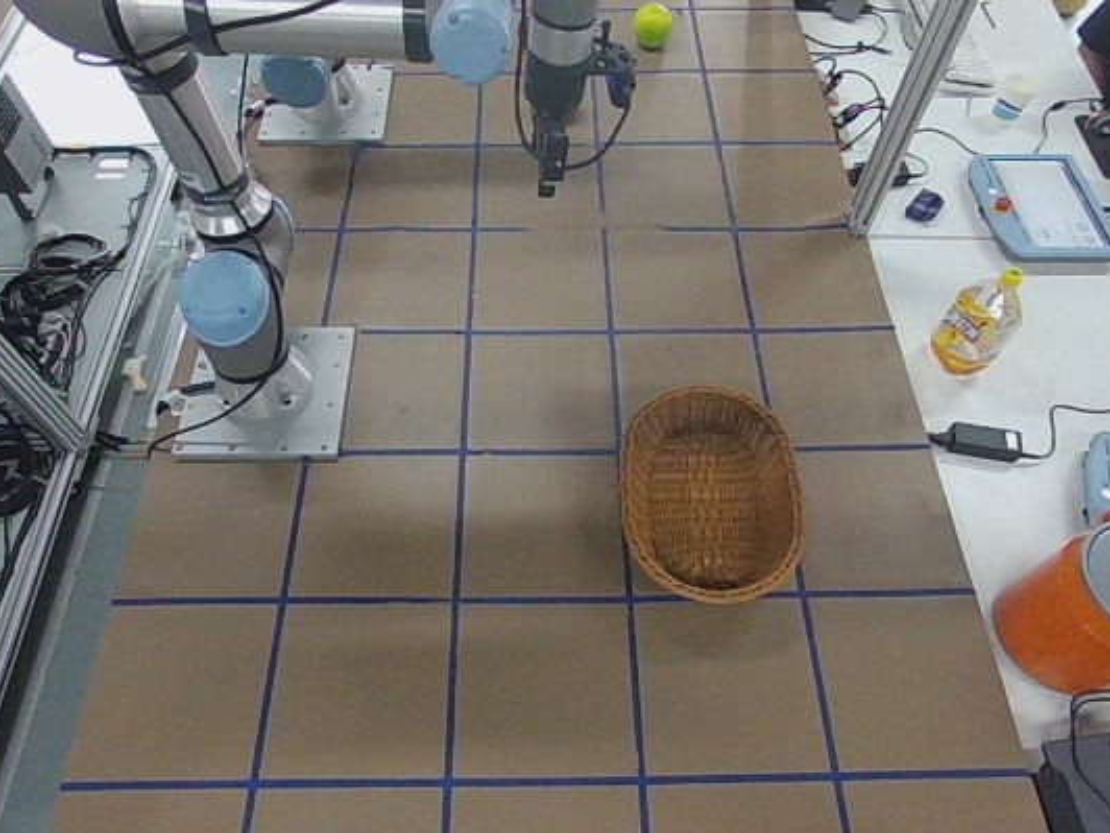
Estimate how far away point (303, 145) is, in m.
1.535
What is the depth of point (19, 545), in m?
1.845
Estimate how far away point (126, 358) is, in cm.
222.1
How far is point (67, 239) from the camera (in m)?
2.332
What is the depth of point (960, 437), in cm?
126.0
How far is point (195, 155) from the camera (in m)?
0.969
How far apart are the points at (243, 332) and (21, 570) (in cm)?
117.8
